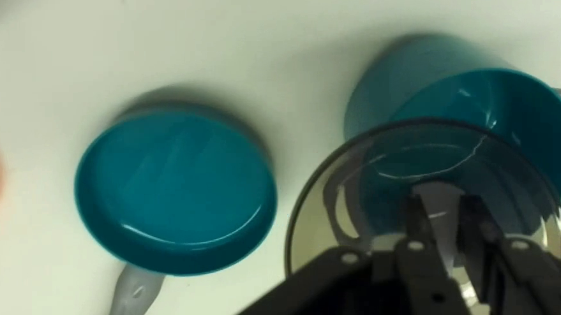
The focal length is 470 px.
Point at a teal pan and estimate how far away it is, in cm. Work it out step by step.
Position in the image: (176, 188)
Opposite edges: (89, 145), (195, 275)
Apparent span = sqrt((195 - 89)^2 + (275 - 145)^2) = 168 px
Physical span ≈ 10.4 cm
Distance from the camera = focal length * physical span / apparent span = 470 * 10.4 / 168 = 29.1 cm
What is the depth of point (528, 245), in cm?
12.9
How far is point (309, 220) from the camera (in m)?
0.184
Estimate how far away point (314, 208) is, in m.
0.183
